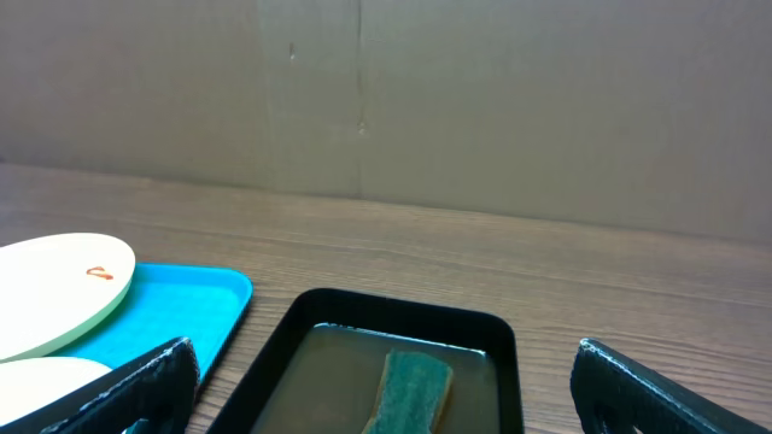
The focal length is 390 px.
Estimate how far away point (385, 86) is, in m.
0.56
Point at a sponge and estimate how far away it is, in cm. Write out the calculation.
Location: (411, 385)
Edges: (380, 389), (442, 408)
Apparent size = √((442 − 380)² + (408 − 389)²) = 65 px
Real size ≈ 4.6 cm
Depth = focal length × real size / apparent size = 390 × 4.6 / 65 = 27.6 cm
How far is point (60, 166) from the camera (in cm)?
75.4
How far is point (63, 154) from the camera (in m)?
0.74
